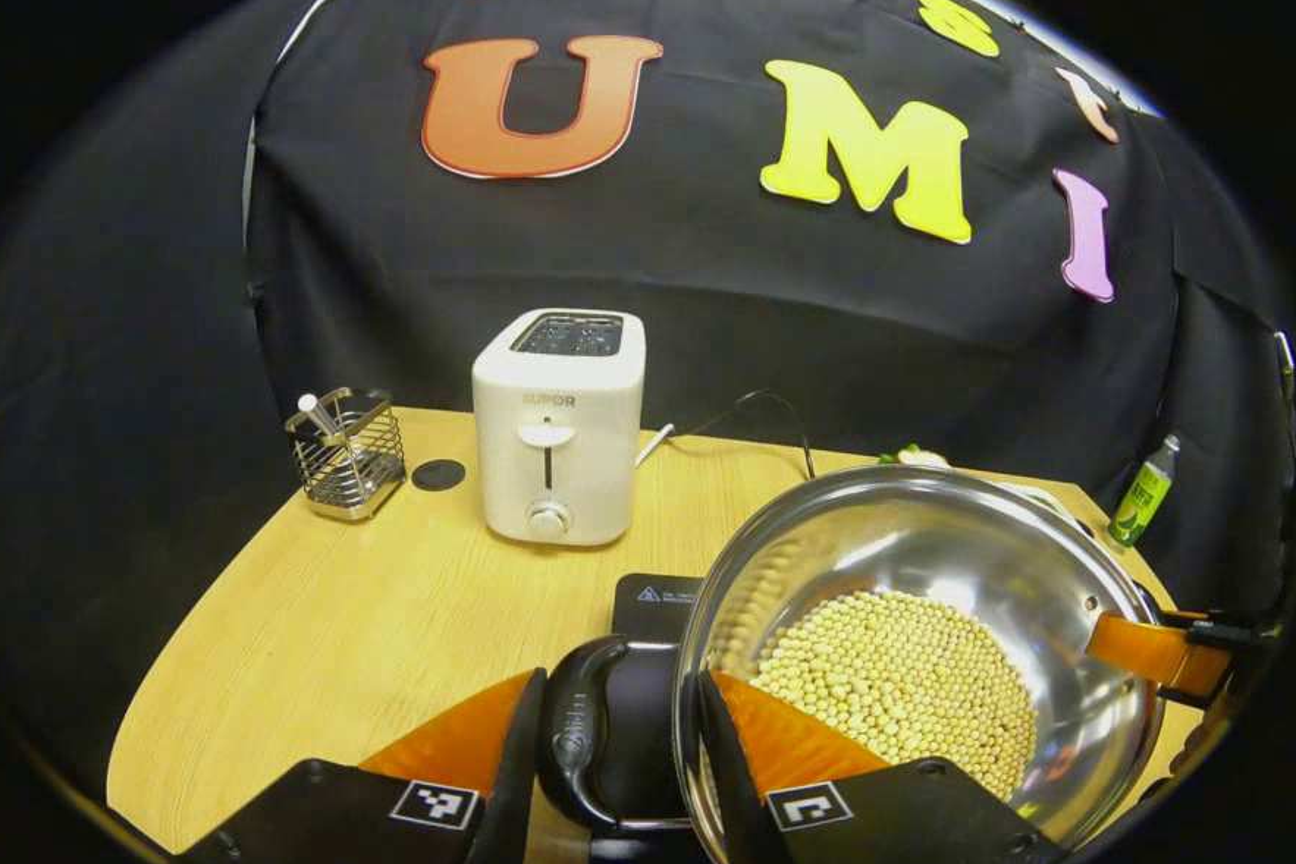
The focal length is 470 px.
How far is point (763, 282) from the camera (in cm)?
52.7
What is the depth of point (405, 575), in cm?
30.5
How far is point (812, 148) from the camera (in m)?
0.430
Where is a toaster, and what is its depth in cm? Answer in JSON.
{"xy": [558, 371], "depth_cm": 28.9}
